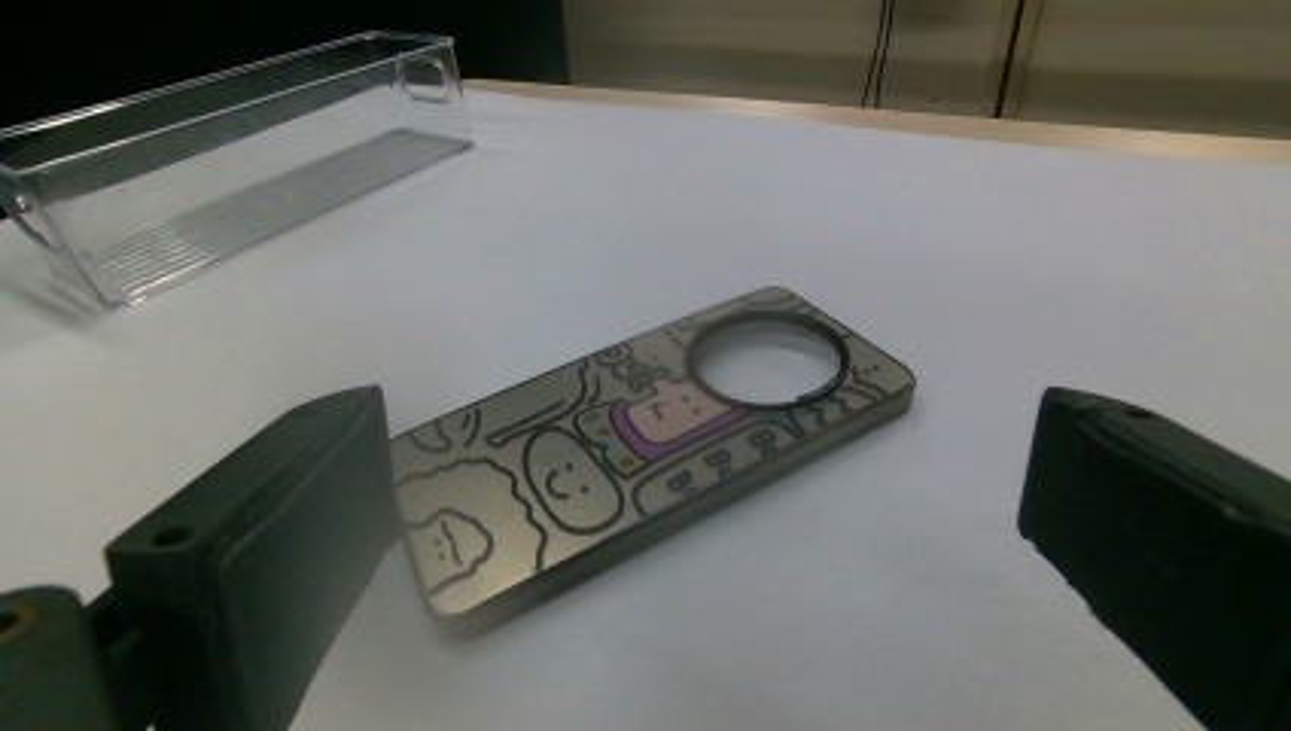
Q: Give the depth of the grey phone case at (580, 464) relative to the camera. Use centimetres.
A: Looks like 20.2 cm.
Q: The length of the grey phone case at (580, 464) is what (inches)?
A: 6.5 in end to end.
